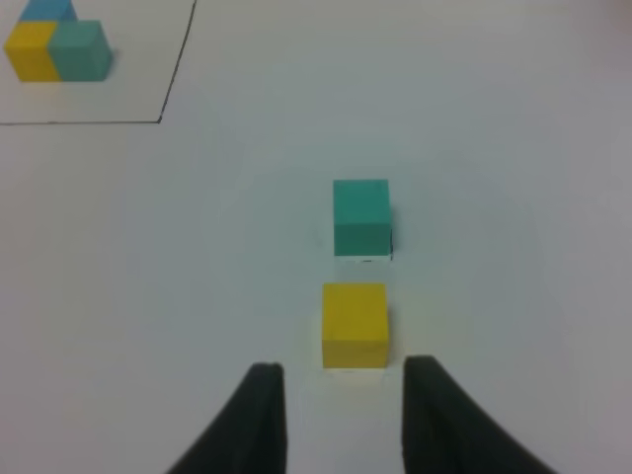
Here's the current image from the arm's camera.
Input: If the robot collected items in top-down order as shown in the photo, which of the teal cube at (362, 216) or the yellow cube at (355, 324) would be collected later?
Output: the yellow cube
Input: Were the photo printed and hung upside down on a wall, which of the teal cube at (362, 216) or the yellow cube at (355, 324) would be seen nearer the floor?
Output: the teal cube
